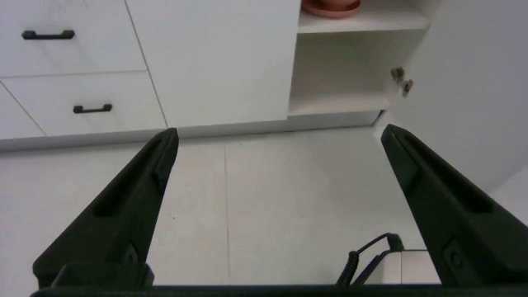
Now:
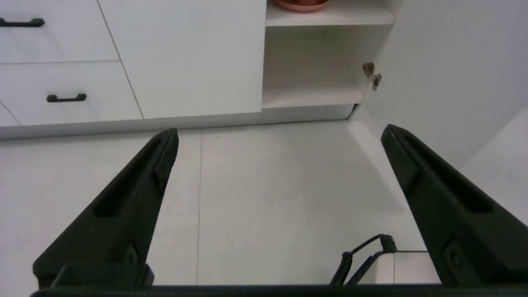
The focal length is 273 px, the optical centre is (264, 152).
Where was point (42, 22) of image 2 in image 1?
[72, 34]
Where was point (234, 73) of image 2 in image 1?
[262, 81]
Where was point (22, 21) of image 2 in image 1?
[53, 33]
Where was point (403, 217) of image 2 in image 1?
hidden
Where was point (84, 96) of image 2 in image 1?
[110, 106]
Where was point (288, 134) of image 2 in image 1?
[313, 142]
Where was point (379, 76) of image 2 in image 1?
[410, 82]
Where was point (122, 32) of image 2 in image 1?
[151, 42]
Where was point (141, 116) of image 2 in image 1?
[165, 125]
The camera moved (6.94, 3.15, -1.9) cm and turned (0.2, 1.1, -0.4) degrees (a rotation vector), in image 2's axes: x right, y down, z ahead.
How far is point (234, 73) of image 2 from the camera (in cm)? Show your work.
Same point in image 1: (262, 81)
Lens distortion: small
Corrected for the turn = (262, 81) rotated by (-0.2, -1.1, 0.4) degrees = (257, 82)
Parallax in x = 257 - 234 = 23 px
Pixels from centre = 257 - 264 = -7 px
Depth = (focal length * move right - pixels from centre * move ahead) / parallax = (273 * 6.94 - (-7) * (-1.9)) / 23 = (1894.62 - 13.3) / 23 = 1881.32 / 23 = 81.8 cm
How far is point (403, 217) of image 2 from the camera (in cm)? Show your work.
Same point in image 1: hidden, so can't triangulate
Estimated depth ≈ 81.5 cm
